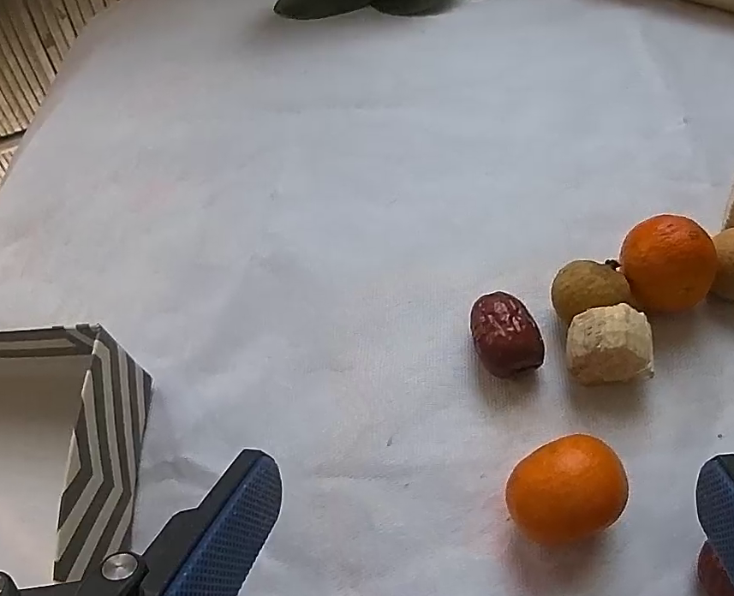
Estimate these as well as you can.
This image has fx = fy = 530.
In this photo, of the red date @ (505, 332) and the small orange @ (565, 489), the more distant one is the red date.
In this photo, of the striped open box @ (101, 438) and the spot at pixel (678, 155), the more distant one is the spot at pixel (678, 155).
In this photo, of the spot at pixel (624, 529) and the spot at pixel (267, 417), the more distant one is the spot at pixel (267, 417).
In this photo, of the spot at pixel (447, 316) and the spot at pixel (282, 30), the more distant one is the spot at pixel (282, 30).
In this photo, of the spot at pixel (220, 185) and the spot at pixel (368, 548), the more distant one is the spot at pixel (220, 185).
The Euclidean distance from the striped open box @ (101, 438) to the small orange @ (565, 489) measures 0.13 meters.
